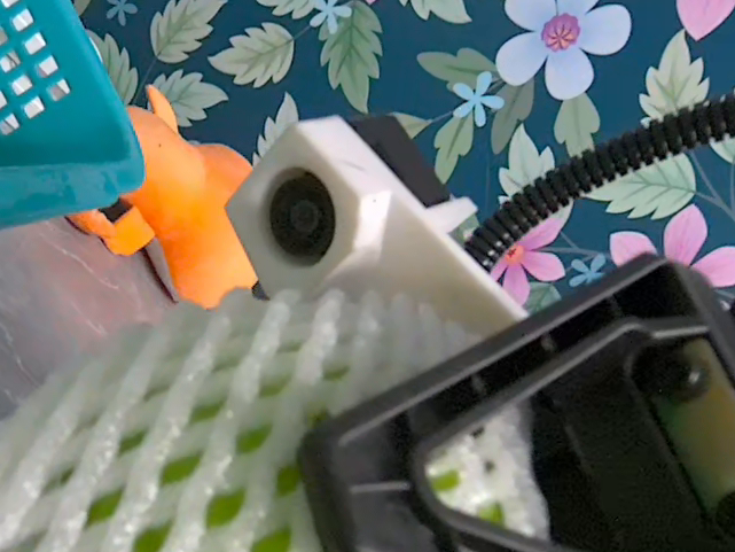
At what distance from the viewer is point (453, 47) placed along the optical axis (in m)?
0.64

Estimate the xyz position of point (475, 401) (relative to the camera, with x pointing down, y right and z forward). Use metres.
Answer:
(0.016, 0.013, 0.107)

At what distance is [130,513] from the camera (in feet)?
0.31

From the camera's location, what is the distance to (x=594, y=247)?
633 mm

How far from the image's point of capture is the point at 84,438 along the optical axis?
0.10 meters

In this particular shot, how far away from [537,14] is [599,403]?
551mm

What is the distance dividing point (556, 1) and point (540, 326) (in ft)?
1.83

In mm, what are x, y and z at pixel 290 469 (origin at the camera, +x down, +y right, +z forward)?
(24, -11, 99)

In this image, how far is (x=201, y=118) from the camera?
67.3cm

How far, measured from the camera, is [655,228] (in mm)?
626

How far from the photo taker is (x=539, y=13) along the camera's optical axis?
636 millimetres

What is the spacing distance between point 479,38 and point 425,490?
23.01 inches

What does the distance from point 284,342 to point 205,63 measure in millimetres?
592

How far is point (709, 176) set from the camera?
620 mm

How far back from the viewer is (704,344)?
12.8cm

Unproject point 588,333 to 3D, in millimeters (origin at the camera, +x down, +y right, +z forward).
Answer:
(9, 31, 125)

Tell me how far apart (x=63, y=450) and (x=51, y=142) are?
0.27 meters
